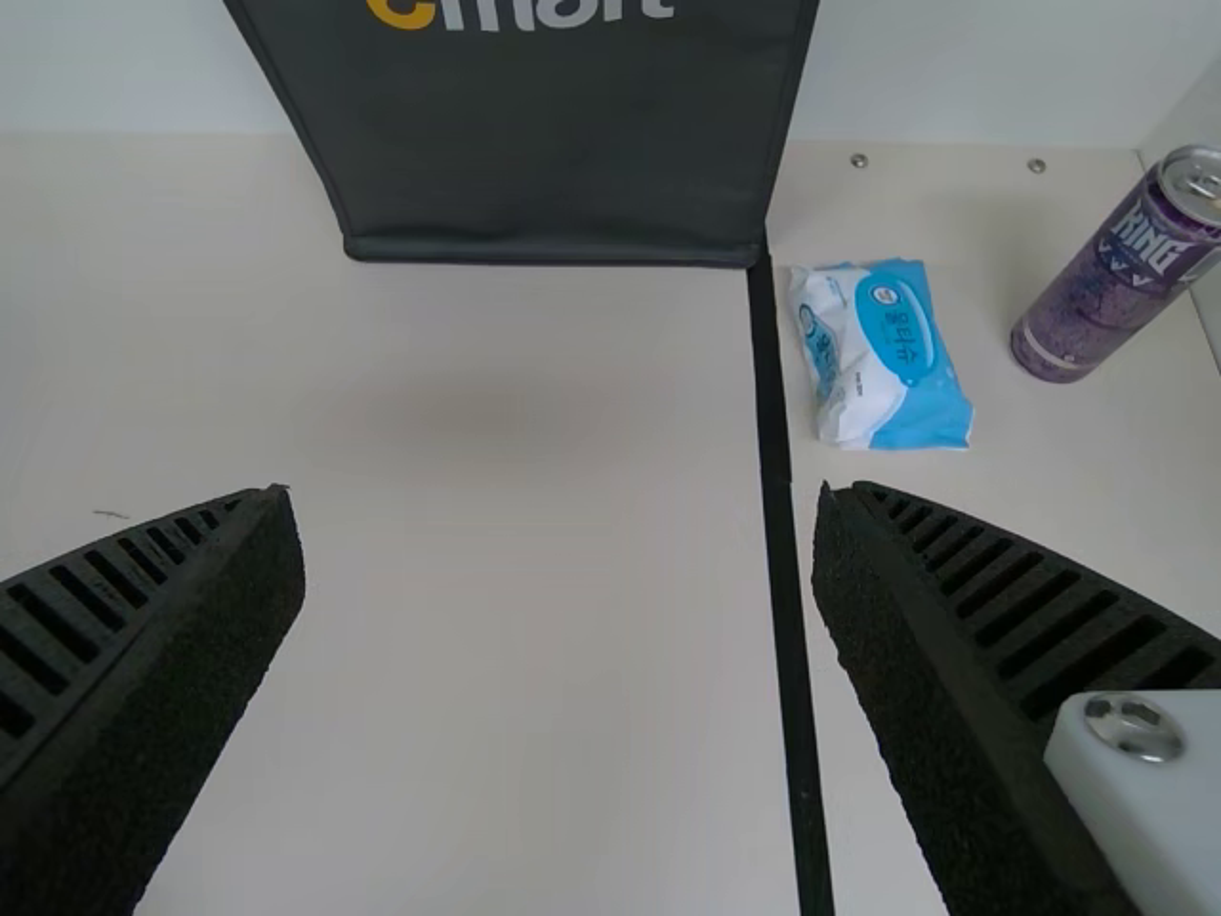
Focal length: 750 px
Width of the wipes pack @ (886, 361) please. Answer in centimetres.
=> 8.4 centimetres
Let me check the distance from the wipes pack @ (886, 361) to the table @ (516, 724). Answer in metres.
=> 0.297 metres
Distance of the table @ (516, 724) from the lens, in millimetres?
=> 406 millimetres
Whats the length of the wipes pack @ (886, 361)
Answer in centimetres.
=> 12.3 centimetres
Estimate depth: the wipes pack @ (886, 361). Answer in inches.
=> 17.5 inches
